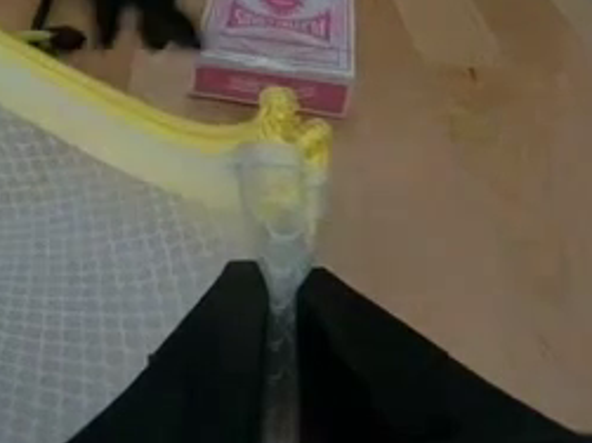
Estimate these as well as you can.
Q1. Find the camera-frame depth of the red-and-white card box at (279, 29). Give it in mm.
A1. 334 mm

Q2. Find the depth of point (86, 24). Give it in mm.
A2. 353 mm

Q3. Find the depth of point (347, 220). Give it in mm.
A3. 276 mm

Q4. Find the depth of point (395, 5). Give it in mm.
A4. 402 mm

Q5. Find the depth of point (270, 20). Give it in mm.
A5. 341 mm

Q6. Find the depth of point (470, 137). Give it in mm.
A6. 322 mm

